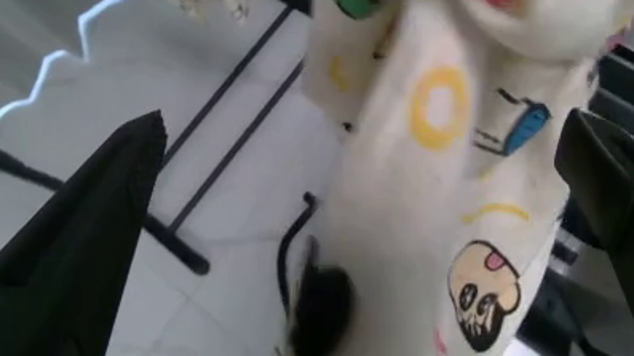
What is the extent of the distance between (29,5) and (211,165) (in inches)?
25.10

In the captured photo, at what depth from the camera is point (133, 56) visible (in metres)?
1.42

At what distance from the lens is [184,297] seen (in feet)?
3.91

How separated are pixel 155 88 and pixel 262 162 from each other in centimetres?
37.8

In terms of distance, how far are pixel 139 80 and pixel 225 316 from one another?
67.4 centimetres

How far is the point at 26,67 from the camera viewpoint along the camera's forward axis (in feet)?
4.60

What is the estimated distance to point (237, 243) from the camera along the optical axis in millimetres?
1212

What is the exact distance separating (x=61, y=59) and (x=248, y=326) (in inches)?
36.54

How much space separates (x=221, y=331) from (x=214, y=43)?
739mm

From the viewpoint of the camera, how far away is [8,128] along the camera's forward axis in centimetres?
141.1

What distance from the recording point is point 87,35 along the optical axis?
146.3 cm

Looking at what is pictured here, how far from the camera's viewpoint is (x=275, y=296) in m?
1.16

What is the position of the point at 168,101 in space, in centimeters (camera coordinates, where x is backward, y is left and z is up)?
(-135.2, 39.0, 20.2)

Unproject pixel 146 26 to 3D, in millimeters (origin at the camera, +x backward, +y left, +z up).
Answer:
(-1443, 485, 431)

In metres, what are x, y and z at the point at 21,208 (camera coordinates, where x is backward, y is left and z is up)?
(-1.330, 0.757, -0.078)

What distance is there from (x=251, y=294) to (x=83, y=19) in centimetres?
93.5

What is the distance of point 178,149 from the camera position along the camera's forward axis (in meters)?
1.30

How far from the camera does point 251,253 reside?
1.20 meters
